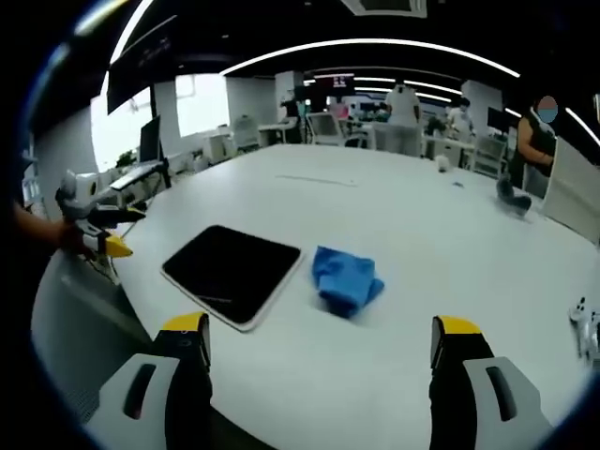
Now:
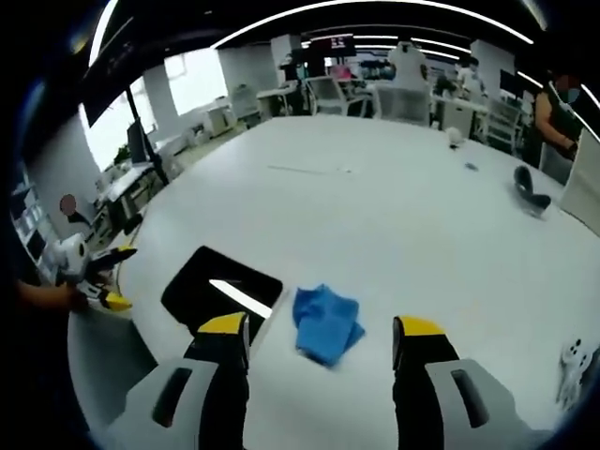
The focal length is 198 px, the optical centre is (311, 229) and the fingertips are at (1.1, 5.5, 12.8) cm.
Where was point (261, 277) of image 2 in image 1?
[277, 247]
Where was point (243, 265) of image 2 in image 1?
[259, 238]
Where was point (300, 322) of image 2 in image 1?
[320, 278]
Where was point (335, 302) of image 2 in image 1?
[353, 260]
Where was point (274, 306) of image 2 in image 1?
[292, 267]
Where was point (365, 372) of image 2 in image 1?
[390, 324]
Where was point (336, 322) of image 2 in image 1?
[356, 276]
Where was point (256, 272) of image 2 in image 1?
[272, 243]
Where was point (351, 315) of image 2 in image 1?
[368, 272]
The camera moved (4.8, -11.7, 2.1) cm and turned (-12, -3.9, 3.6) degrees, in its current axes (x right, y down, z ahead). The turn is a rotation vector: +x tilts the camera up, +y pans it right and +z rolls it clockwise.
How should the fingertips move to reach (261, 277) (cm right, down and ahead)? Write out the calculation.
In image 1: (277, 247)
Lens distortion: small
With the camera's turn undone = (277, 247) rotated by (12, 3.9, -3.6) degrees = (291, 207)
Parallax in y = 207 - 277 = -70 px
Pixels from centre = 207 - 229 = -22 px
Depth = (focal length * move down - pixels from centre * move ahead) / parallax = (198 * (-11.7) - (-22) * 2.1) / (-70) = (-2316.6 - (-46.2)) / (-70) = -2270.4 / (-70) = 32.4 cm
Right of the camera ~ -8.7 cm
Down from the camera ~ 8.2 cm
From the fingertips = (right, down, depth) - fingertips = (-8.7, 8.2, 32.4) - (1.1, 5.5, 12.8) = (-9.8, 2.7, 19.6) cm
Would closing now pinch that exact spot? no
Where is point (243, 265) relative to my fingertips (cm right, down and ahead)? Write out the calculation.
In image 1: (259, 238)
Lens distortion: small
With the camera's turn undone = (259, 238) rotated by (12, 3.9, -3.6) degrees = (272, 199)
Parallax in y = 199 - 265 = -66 px
Pixels from centre = 199 - 229 = -30 px
Depth = (focal length * move down - pixels from centre * move ahead) / parallax = (198 * (-11.7) - (-30) * 2.1) / (-66) = (-2316.6 - (-63)) / (-66) = -2253.6 / (-66) = 34.1 cm
Right of the camera ~ -12.5 cm
Down from the camera ~ 6.6 cm
From the fingertips = (right, down, depth) - fingertips = (-12.5, 6.6, 34.1) - (1.1, 5.5, 12.8) = (-13.6, 1.1, 21.3) cm
Would closing now pinch that exact spot? no
